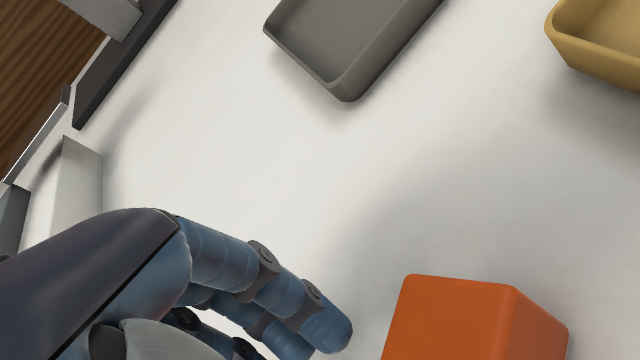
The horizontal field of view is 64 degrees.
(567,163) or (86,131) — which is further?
(86,131)

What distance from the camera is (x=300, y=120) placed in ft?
0.976

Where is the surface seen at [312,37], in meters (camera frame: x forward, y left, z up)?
(0.333, 0.005, 0.092)

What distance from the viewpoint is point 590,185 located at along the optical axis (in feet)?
0.507

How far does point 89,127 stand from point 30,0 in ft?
2.974

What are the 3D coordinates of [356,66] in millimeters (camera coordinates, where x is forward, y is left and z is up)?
(251, -18, 55)

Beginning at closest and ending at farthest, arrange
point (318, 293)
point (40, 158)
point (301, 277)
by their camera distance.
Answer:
point (318, 293) → point (301, 277) → point (40, 158)

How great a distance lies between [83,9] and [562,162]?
0.702m

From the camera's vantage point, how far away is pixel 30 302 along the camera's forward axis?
0.069 m

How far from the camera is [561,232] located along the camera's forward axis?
0.154m

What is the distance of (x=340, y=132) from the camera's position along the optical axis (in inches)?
10.33

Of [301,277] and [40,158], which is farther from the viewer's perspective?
[40,158]

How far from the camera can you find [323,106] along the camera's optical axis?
287 millimetres

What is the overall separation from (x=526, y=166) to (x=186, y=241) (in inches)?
4.59

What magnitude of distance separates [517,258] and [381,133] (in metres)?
0.097

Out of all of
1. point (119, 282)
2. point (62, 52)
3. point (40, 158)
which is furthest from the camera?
point (62, 52)

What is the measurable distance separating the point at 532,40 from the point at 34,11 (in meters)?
1.501

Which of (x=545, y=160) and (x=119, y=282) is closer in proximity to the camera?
(x=119, y=282)

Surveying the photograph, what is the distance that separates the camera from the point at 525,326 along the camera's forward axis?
4.77 inches

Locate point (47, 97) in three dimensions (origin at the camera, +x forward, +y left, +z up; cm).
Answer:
(148.8, 78.6, 23.8)

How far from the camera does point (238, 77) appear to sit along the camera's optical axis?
0.398m

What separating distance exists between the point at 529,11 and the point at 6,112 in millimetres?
1599

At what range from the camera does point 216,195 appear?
1.071 feet
